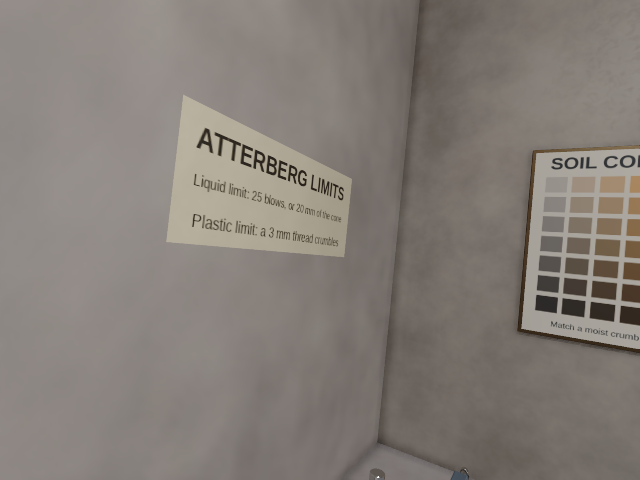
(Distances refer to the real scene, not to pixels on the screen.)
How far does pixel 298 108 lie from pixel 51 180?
1.819 feet

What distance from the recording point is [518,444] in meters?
1.230

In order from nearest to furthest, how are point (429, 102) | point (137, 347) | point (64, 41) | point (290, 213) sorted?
point (64, 41) < point (137, 347) < point (290, 213) < point (429, 102)

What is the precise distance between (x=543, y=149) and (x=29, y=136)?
1.396 meters

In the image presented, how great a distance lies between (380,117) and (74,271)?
1.065 metres

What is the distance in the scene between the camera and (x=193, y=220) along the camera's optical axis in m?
0.631

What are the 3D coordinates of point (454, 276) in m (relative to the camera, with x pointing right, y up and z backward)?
(0.504, -0.137, -1.377)

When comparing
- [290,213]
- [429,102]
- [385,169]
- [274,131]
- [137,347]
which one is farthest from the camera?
[429,102]

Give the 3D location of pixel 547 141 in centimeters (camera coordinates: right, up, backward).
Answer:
(77.7, 33.6, -125.6)

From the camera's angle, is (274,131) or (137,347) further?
(274,131)

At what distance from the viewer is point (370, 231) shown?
1.273 m

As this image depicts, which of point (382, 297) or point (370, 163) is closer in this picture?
point (370, 163)

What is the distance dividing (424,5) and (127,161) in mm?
1494

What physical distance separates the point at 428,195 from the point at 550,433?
900 millimetres

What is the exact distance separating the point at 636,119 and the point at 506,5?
2.012ft

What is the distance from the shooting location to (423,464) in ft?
4.437

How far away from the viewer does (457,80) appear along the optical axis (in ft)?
4.689

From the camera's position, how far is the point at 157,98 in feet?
1.831

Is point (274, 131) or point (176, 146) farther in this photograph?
point (274, 131)

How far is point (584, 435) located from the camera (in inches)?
44.98

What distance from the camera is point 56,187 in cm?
45.2

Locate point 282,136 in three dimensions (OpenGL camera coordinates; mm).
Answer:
(-84, 231, -822)

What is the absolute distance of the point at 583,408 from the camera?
45.23 inches
